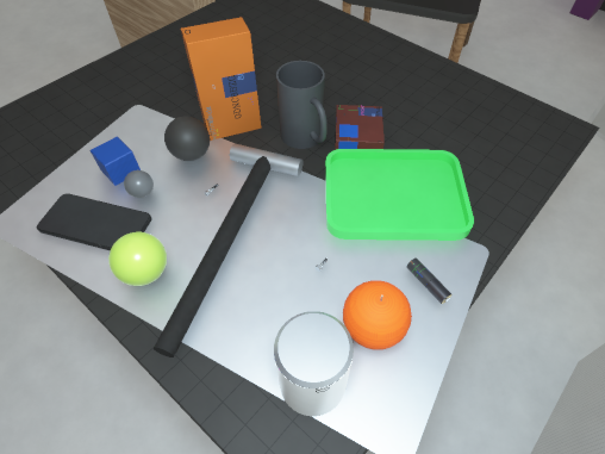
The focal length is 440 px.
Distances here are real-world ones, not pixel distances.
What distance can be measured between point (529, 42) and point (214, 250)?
2.100m

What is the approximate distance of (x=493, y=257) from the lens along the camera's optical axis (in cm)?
58.8

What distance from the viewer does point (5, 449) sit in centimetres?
106.2

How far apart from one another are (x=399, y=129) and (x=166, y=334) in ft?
1.603

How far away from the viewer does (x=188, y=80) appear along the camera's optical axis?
824 mm

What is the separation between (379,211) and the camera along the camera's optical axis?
0.633 m

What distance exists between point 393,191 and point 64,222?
0.467m

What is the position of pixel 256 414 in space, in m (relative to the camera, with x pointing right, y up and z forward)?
(-0.049, -0.202, 0.476)

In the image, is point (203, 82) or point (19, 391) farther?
point (19, 391)

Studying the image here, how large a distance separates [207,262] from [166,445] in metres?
0.717

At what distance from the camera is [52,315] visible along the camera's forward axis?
1.264 m

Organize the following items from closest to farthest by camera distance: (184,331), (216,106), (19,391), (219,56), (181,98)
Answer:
1. (184,331)
2. (219,56)
3. (216,106)
4. (181,98)
5. (19,391)

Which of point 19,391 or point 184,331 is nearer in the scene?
point 184,331

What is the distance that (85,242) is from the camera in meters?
0.604

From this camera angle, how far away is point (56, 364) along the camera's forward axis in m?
1.181

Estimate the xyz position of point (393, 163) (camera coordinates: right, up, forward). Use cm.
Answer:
(14.4, 9.9, 68.9)

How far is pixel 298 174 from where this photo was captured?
0.670 meters
